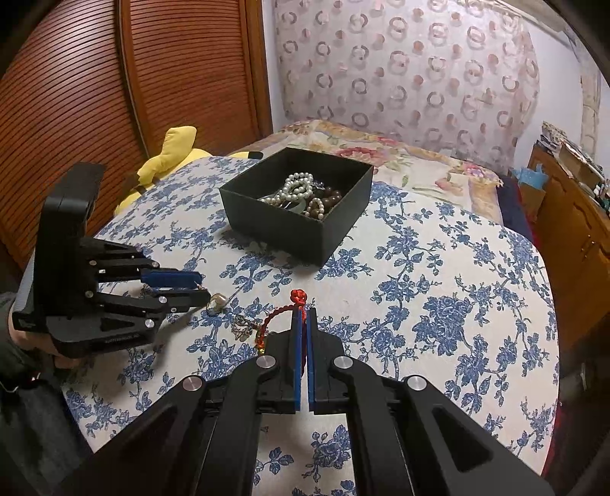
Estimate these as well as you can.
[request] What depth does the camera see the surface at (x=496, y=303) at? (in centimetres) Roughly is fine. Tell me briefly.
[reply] The estimated depth of the surface at (x=496, y=303) from the camera is 18 centimetres.
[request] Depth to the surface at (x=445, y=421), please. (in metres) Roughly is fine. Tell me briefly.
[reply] Along the camera's viewing axis, the surface at (x=445, y=421) is 0.05 metres out.
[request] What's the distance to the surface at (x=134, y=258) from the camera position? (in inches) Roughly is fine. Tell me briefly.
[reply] In camera coordinates, the surface at (x=134, y=258) has a depth of 7 inches.
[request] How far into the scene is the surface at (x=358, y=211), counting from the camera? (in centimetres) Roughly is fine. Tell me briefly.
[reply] The surface at (x=358, y=211) lies at roughly 26 centimetres from the camera.
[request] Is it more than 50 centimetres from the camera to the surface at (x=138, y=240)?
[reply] No.
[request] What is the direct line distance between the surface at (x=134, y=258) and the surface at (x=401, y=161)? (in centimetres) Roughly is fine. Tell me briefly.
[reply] The estimated distance from the surface at (x=401, y=161) to the surface at (x=134, y=258) is 116 centimetres.
